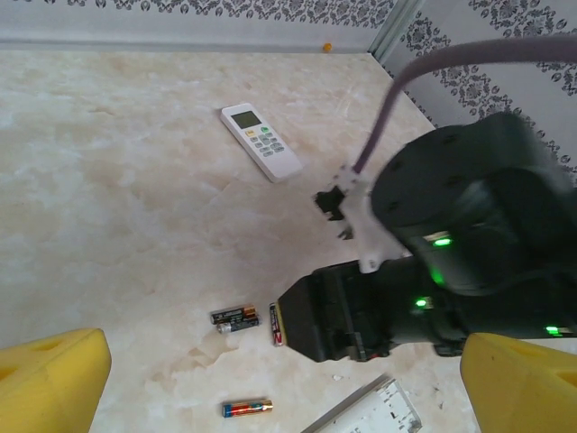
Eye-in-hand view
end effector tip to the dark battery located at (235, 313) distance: 259 millimeters
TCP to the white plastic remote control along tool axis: 402 millimeters
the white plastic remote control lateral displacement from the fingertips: left by 27 millimeters
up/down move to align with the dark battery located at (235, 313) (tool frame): down by 160 millimeters
